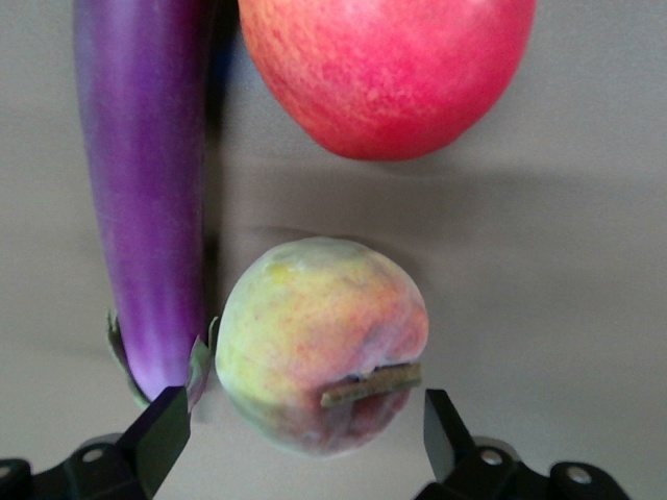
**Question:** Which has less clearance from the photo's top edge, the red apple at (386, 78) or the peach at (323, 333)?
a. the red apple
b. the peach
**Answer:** a.

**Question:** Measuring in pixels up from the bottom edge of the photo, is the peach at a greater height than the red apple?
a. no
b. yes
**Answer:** a.

